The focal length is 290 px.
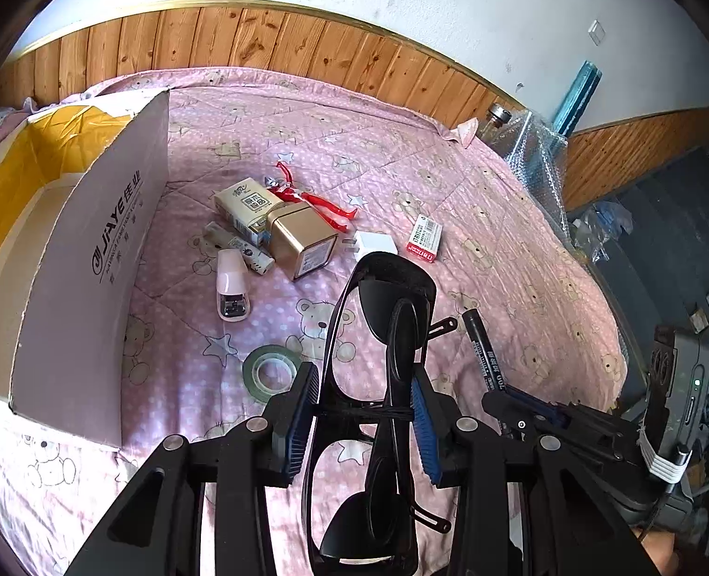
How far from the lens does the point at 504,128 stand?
2.314ft

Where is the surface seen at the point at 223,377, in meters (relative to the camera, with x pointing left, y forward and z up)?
(0.097, 0.188, -0.065)

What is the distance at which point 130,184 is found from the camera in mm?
165

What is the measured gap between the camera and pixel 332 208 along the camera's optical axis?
1.099 feet

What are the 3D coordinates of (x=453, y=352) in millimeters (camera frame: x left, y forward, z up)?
(-101, 277, -66)

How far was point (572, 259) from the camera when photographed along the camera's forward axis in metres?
0.529

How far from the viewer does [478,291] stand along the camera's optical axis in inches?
13.83

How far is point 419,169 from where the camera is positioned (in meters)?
0.505

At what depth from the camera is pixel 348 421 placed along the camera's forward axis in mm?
105

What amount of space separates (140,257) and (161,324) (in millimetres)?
76

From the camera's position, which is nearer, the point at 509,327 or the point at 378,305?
the point at 378,305

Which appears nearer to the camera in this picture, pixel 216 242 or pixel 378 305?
pixel 378 305

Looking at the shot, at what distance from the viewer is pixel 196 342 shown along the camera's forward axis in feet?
0.640

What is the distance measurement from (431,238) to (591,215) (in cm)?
169.0

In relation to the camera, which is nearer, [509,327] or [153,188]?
[153,188]

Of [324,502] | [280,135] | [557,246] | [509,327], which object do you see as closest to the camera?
[324,502]

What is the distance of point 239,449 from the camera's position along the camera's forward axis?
0.212 feet

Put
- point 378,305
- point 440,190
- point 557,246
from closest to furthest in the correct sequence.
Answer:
point 378,305
point 440,190
point 557,246

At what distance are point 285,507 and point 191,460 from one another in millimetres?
129

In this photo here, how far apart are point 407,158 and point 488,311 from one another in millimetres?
347

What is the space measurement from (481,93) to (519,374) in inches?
31.10

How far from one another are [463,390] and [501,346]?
3.63 inches

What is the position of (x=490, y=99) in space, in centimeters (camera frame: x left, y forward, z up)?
(-41.0, 66.3, 58.3)
